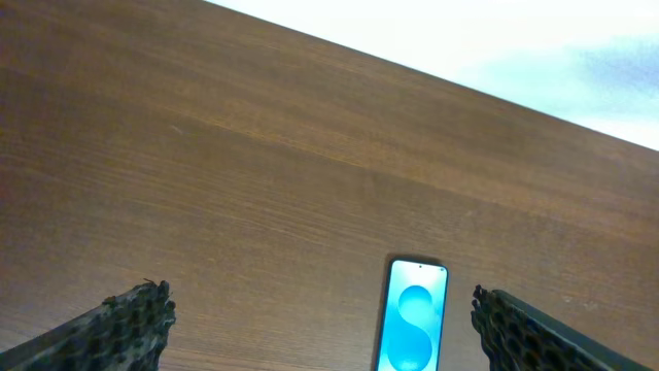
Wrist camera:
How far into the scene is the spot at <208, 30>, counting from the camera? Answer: Looks like 40.9cm.
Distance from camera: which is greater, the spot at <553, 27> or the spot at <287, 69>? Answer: The spot at <287, 69>, I'd say.
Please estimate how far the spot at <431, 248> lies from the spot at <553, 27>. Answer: Roughly 27.5cm in a straight line.
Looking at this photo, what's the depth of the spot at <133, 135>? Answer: 37.7cm or so.
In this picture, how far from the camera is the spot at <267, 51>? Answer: 41.9cm from the camera.
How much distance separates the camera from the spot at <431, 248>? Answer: The depth is 42.8cm.
